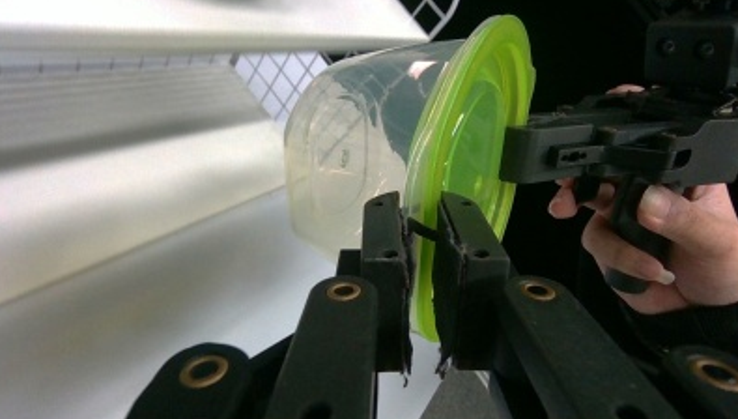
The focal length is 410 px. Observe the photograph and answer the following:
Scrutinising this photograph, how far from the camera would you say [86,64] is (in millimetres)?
341

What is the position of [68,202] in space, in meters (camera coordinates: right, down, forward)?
(-0.201, -0.004, 0.274)

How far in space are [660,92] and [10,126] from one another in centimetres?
40.0

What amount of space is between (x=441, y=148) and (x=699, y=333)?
256mm

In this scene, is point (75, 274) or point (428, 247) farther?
point (75, 274)

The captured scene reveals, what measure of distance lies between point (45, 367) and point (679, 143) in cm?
33.9

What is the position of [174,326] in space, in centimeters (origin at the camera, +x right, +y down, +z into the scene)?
(-13.6, 8.2, 28.5)

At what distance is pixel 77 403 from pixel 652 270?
1.091 ft

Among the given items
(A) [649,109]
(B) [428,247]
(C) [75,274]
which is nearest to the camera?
(B) [428,247]

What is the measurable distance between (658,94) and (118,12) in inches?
9.52

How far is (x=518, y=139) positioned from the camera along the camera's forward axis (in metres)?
0.169

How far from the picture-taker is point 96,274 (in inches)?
10.77

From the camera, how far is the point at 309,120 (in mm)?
170

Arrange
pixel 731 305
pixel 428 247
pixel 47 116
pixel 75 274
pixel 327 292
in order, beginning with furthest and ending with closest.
pixel 47 116
pixel 75 274
pixel 731 305
pixel 428 247
pixel 327 292

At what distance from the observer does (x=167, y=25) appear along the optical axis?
5.84 inches

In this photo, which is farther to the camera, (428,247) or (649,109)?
(649,109)

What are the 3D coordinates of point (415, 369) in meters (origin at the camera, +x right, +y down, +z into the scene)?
(0.046, 0.157, 0.394)

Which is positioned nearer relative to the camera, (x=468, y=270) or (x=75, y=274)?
(x=468, y=270)

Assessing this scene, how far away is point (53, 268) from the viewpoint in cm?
24.9

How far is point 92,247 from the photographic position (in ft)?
0.881

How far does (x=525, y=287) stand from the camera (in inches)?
2.83

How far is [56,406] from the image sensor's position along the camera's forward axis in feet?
0.742

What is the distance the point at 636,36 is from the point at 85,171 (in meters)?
1.069
